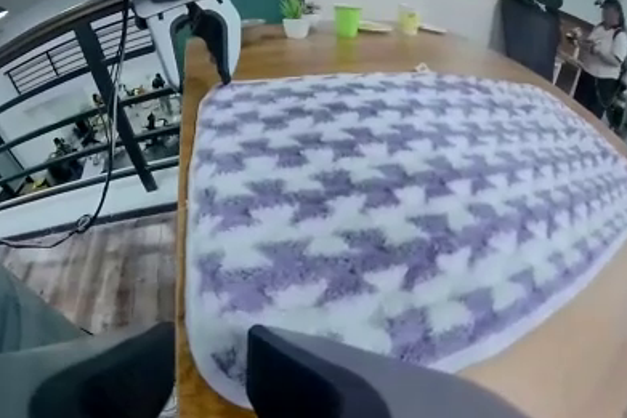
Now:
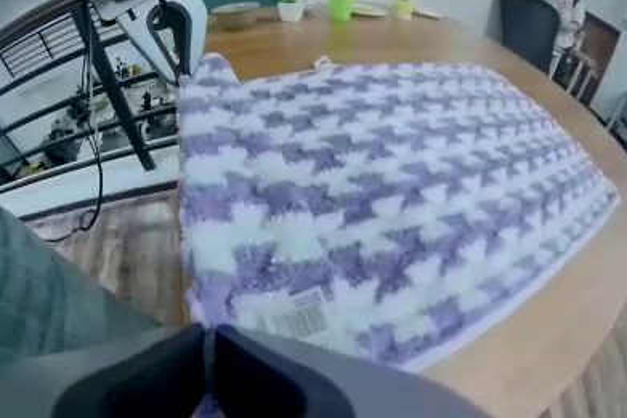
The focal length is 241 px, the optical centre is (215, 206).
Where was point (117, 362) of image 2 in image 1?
on the gripper
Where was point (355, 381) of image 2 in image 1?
on the gripper
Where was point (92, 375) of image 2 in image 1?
on the gripper
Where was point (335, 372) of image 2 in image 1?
on the gripper
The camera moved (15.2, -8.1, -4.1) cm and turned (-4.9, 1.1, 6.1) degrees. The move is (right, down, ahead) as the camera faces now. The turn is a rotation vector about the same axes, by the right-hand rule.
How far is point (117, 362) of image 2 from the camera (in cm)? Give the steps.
Same point in image 1: it moves with the camera, so can't triangulate
Depth by eye ≈ 6.7 cm
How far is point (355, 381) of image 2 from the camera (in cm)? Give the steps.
Same point in image 1: it moves with the camera, so can't triangulate
Depth by eye ≈ 5.5 cm
